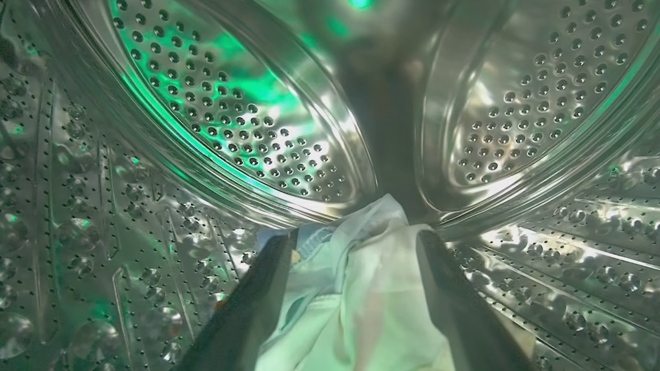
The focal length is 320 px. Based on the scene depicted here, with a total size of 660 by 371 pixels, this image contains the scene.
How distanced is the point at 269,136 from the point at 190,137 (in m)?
0.08

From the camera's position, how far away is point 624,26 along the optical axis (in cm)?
21.3

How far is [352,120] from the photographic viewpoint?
309 mm

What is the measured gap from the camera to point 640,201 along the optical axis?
0.22 meters

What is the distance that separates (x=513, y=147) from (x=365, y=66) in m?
0.16

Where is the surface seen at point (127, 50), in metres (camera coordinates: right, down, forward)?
(-0.186, -0.124, 0.300)

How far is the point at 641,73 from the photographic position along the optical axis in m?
0.22

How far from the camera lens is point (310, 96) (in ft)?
1.00

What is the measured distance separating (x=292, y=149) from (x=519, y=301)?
0.26 m

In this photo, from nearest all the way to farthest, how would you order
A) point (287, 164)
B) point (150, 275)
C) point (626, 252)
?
point (626, 252) < point (150, 275) < point (287, 164)

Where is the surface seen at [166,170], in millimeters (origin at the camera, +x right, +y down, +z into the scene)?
(-166, -16, 336)

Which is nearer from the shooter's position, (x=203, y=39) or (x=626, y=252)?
(x=626, y=252)

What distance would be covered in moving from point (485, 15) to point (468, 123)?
0.306 ft

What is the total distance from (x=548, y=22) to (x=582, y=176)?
14.2cm

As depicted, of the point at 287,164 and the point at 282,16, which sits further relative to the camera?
the point at 287,164

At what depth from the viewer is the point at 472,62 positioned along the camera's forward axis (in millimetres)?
259

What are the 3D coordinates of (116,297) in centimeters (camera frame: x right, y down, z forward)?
(-16.2, 8.5, 25.1)

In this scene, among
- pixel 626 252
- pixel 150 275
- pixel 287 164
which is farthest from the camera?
pixel 287 164

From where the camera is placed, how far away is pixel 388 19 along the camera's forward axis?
9.81 inches

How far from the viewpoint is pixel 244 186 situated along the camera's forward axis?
363 mm

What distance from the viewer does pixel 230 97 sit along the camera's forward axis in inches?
12.56

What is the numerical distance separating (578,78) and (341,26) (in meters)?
0.21
